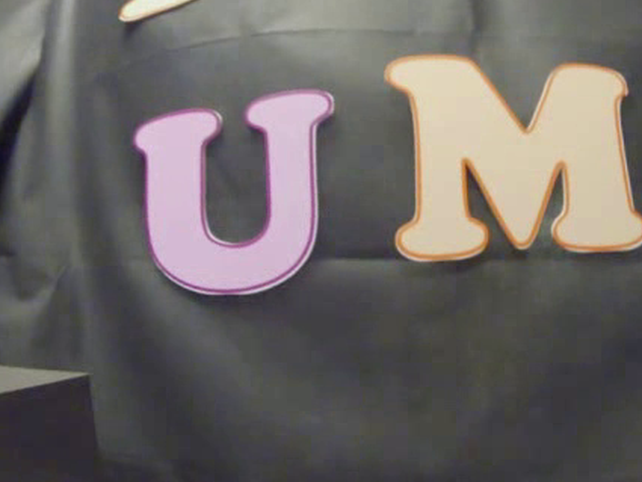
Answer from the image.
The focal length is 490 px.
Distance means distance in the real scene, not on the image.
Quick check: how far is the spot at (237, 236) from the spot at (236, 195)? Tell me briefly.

Roughly 6.2 centimetres.

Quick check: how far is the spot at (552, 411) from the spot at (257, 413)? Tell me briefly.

Roughly 37.8 centimetres.

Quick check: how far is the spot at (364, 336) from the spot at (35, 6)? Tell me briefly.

Roughly 91.1 centimetres.

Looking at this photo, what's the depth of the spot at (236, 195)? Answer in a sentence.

That's 64.9 centimetres.

